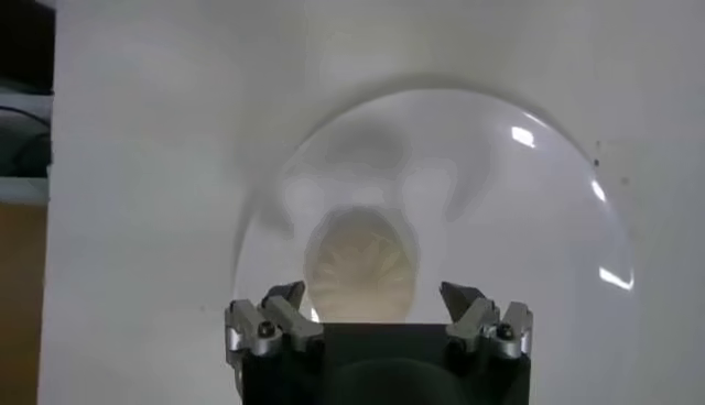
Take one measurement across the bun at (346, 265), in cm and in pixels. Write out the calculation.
Actual size ≈ 8.5 cm
Edges: (306, 265), (413, 265)
Size in the image = 413 - 306 = 107 px
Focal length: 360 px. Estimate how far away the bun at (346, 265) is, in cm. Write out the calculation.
Depth = focal length · actual size / size in the image = 360 · 8.5 / 107 = 28.6 cm
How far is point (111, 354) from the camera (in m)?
0.262
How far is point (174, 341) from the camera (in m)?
0.268
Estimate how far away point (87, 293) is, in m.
0.262
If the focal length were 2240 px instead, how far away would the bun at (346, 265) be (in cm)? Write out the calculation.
Depth = focal length · actual size / size in the image = 2240 · 8.5 / 107 = 177.9 cm
